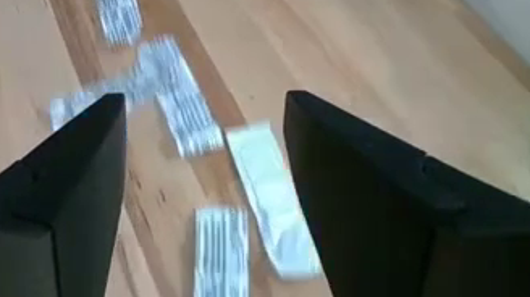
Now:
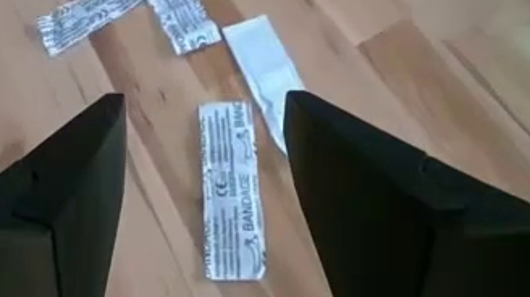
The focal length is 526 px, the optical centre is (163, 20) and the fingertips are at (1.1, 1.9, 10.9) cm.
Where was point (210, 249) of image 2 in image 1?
out of view
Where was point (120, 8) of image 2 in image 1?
[130, 102]
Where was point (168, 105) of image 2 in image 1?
[168, 207]
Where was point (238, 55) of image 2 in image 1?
[239, 162]
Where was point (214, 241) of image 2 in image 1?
out of view
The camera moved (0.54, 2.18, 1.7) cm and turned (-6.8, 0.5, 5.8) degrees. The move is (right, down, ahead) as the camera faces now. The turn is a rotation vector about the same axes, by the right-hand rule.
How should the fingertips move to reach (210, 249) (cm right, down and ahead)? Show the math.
Same point in image 1: out of view, so can't triangulate
Estimated depth ≈ 24.7 cm
Right of the camera = (x - centre x) · depth / focal length = (210 - 163) · 24.7 / 526 = 2.2 cm
Down from the camera = (y - centre y) · depth / focal length = (249 - 20) · 24.7 / 526 = 10.8 cm
From the fingertips = (right, down, depth) - fingertips = (2.2, 10.8, 24.7) - (1.1, 1.9, 10.9) = (1.1, 8.9, 13.8) cm
Would closing now pinch that exact spot? no
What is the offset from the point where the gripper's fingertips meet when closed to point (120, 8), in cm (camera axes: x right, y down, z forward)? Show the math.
Same point in image 1: (130, 102)
Lens distortion: small
With the camera's turn undone = (130, 102) rotated by (6.8, -0.5, -5.8) degrees = (131, 42)
Shift in y = 42 - 8 = 34 px
Pixels from centre = 42 - 20 = 22 px
Depth = (focal length · move down - pixels from centre · move ahead) / shift = (526 · 2.18 - 22 · 1.7) / 34 = (1146.68 - 37.4) / 34 = 1109.28 / 34 = 32.6 cm
Right of the camera = (x - centre x) · depth / focal length = (120 - 163) · 32.6 / 526 = -2.7 cm
Down from the camera = (y - centre y) · depth / focal length = (8 - 20) · 32.6 / 526 = -0.7 cm
From the fingertips = (right, down, depth) - fingertips = (-2.7, -0.7, 32.6) - (1.1, 1.9, 10.9) = (-3.8, -2.6, 21.7) cm
Would closing now pinch that exact spot? no
